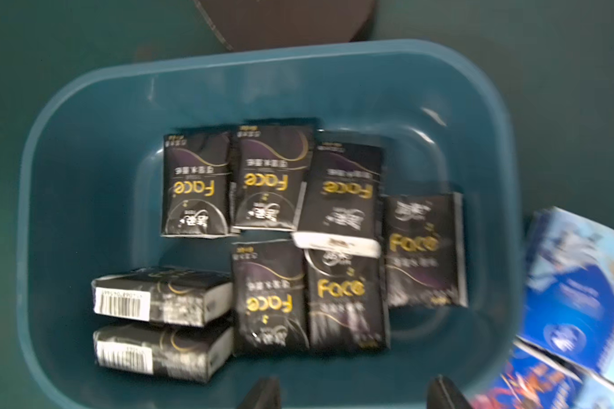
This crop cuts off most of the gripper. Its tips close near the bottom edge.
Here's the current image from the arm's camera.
1. What lateral offset separates the stand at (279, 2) from the gripper's fingertips?
left 44 millimetres
2. how far is the box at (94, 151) away from the gripper tips
201 millimetres
3. How much further along its pointing direction must the tool tip go to reach the level of the stand?
192 millimetres
4. How far do you have to raise or lower the gripper, in its own frame, to point straight at the stand?
up 128 millimetres
